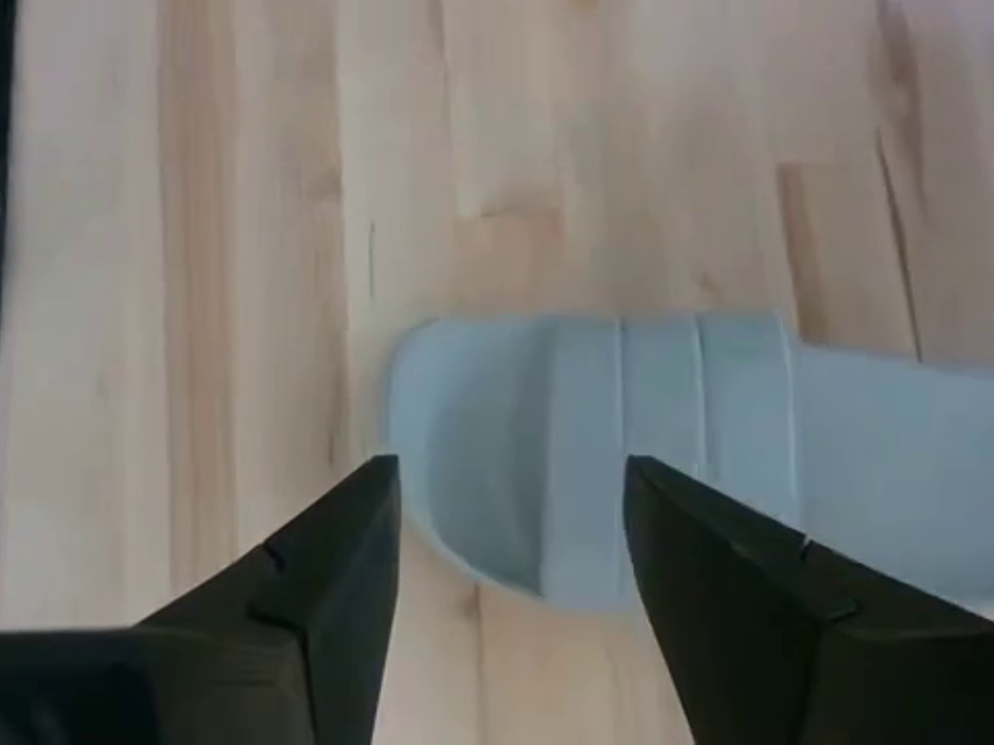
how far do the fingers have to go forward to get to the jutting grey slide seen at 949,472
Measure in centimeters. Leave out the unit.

9.8

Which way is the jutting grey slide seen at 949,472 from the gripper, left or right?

right

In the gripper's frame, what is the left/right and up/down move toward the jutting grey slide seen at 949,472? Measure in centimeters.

right by 14.8 / down by 5.4

